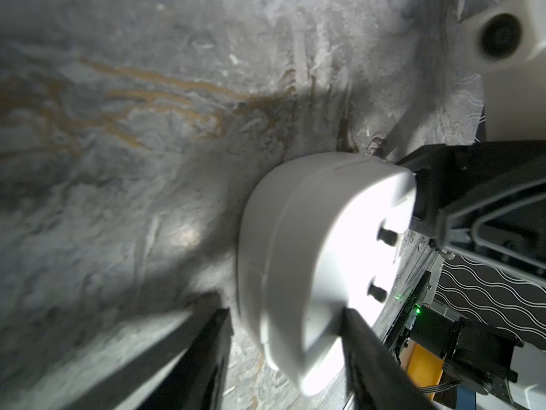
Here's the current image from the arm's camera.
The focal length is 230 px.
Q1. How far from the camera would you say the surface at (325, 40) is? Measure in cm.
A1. 8.9 cm

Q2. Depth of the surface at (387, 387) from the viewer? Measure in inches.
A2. 2.3 in

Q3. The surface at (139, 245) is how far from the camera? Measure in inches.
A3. 2.7 in

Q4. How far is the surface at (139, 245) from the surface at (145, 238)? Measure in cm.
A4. 0.2 cm

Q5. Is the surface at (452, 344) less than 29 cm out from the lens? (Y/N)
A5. N

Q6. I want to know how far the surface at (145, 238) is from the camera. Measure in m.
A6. 0.068 m

